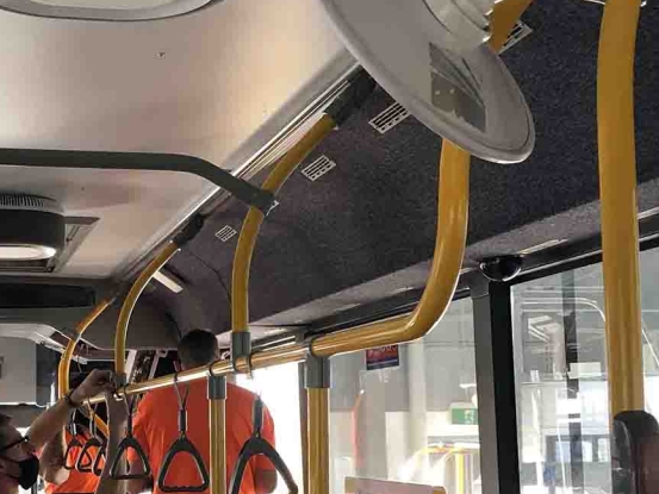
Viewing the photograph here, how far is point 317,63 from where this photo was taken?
3354 mm

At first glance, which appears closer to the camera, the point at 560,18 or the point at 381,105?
the point at 560,18

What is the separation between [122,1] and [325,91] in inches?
54.3

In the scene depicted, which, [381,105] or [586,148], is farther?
[381,105]

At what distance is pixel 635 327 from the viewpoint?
1.43 metres

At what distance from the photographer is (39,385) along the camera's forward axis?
9.41m

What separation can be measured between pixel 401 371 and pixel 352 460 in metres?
0.79

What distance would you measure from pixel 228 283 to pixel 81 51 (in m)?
3.13

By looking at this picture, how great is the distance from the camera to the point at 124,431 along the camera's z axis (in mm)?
5255

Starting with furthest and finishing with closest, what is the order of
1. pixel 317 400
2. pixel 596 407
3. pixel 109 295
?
1. pixel 109 295
2. pixel 596 407
3. pixel 317 400

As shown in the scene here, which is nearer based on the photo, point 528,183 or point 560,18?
point 560,18

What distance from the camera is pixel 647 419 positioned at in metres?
1.33

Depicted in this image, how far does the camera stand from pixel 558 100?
285cm

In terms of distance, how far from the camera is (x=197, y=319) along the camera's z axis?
7.33m

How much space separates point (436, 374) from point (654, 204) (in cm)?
197

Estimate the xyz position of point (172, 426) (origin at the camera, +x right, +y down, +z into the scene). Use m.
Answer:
(-0.70, 0.81, 5.85)

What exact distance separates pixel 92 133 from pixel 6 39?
1.10m

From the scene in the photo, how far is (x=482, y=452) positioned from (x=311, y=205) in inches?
39.2

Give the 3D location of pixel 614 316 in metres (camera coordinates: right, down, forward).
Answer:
(0.30, 0.07, 1.44)

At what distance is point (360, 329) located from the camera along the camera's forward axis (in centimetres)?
261

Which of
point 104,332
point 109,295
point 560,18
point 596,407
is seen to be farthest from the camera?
point 104,332

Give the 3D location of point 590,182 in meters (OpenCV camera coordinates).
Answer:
(0.58, -0.15, 3.02)

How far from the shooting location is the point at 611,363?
1439 millimetres
